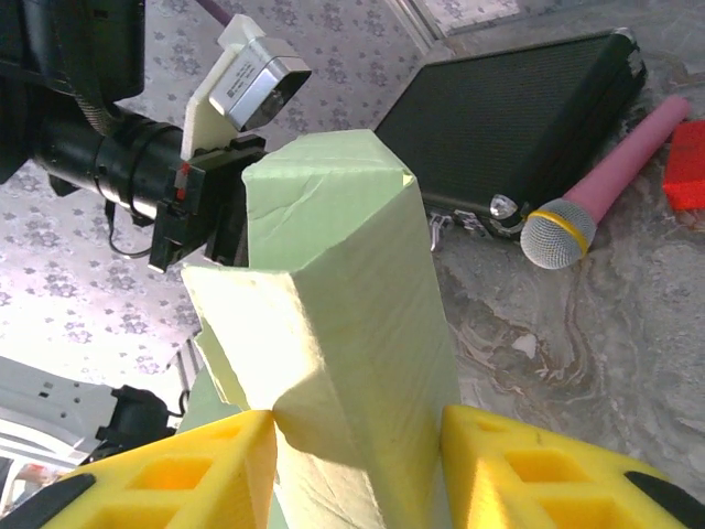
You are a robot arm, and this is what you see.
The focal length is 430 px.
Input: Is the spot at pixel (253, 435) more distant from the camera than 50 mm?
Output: Yes
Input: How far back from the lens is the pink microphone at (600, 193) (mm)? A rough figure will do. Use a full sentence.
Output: The distance from the camera to the pink microphone at (600, 193) is 336 mm.
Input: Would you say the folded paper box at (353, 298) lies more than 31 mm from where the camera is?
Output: Yes
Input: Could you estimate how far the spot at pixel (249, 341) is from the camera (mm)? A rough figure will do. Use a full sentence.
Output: The estimated depth of the spot at pixel (249, 341) from the camera is 79 mm.
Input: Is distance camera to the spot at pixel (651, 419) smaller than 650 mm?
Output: Yes
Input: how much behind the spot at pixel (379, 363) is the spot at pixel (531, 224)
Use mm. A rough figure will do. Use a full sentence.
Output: Along the optical axis, the spot at pixel (531, 224) lies beyond the spot at pixel (379, 363) by 271 mm.
